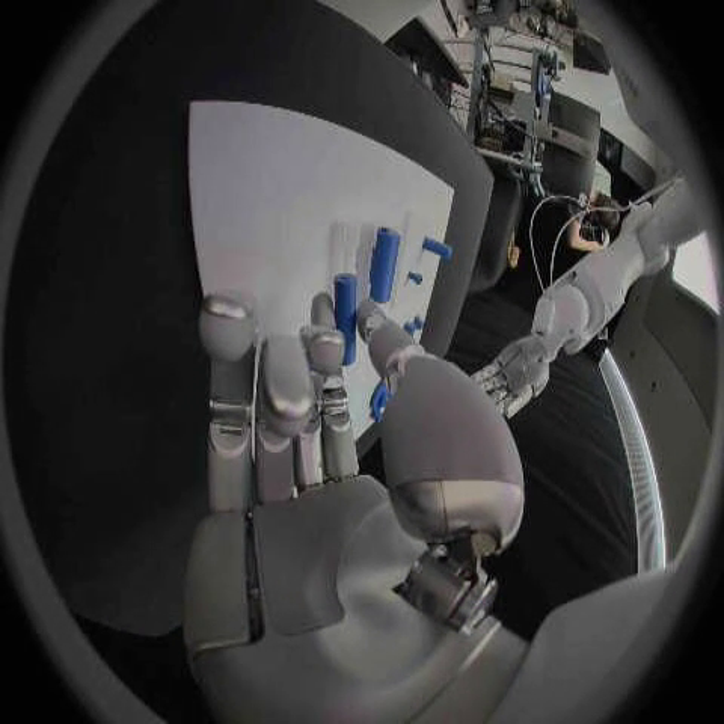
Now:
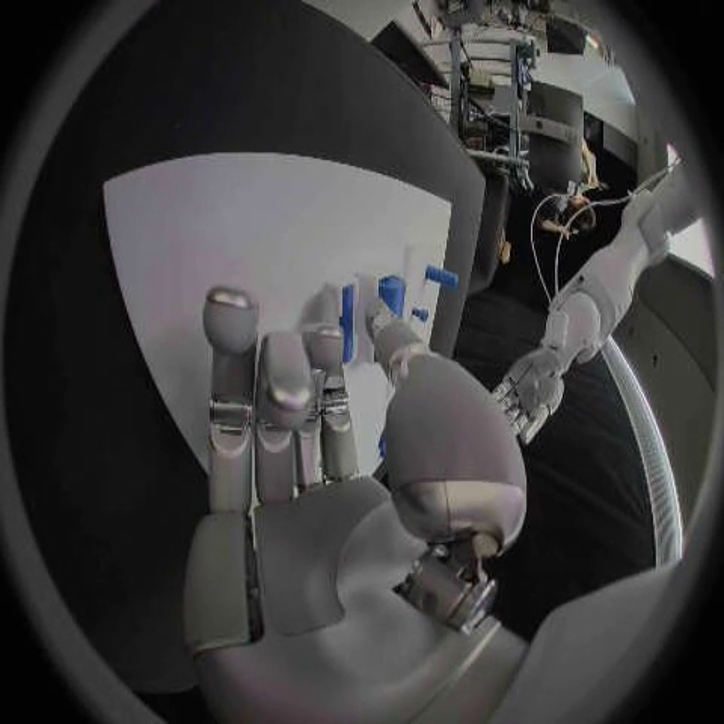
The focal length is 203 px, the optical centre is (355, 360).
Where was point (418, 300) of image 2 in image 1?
[414, 268]
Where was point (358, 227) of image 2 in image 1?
[364, 185]
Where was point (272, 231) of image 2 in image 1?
[298, 172]
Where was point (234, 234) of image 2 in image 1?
[271, 167]
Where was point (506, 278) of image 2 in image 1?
[511, 281]
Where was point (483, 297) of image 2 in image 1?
[487, 298]
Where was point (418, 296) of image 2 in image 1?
[415, 264]
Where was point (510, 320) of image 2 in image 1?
[512, 324]
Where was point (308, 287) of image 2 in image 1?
[320, 222]
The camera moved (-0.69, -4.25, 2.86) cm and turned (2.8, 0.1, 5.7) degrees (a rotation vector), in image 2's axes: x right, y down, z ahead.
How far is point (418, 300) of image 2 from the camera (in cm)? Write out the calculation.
Same point in image 1: (414, 268)
Lens distortion: too large to triangulate
Estimated depth ≈ 27.7 cm
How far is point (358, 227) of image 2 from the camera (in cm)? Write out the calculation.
Same point in image 1: (364, 185)
Lens distortion: too large to triangulate
Estimated depth ≈ 14.4 cm
